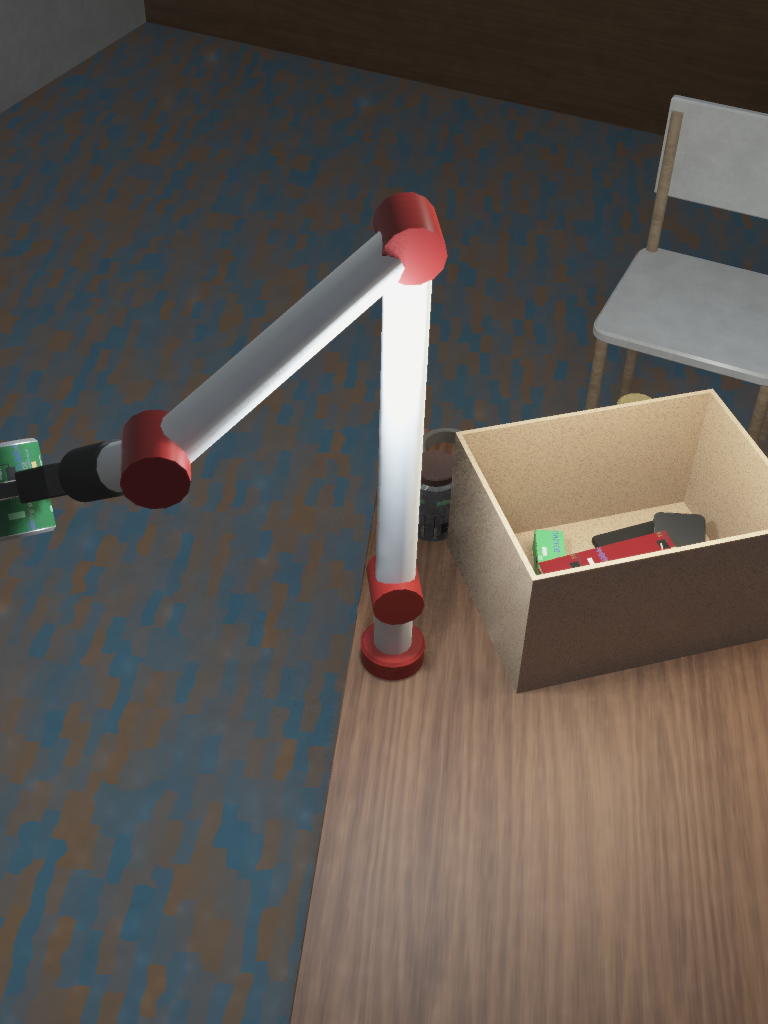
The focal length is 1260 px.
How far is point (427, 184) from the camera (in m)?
4.292
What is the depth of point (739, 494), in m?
1.826
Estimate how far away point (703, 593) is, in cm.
168.2
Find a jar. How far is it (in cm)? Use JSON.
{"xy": [435, 495], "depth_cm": 185.6}
